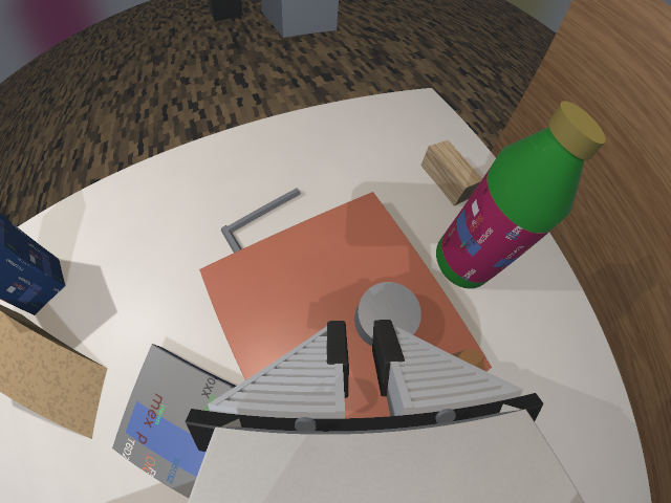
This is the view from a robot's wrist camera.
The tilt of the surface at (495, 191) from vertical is 0°.
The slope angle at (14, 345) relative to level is 29°.
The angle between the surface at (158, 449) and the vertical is 90°.
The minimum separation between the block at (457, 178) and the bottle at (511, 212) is 0.027m.
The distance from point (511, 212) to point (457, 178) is 0.112m.
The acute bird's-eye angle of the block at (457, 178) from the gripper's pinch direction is 62°.
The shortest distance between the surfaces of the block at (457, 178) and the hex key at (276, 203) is 0.127m.
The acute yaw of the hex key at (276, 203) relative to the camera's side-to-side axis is 36°.
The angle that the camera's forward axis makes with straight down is 26°.
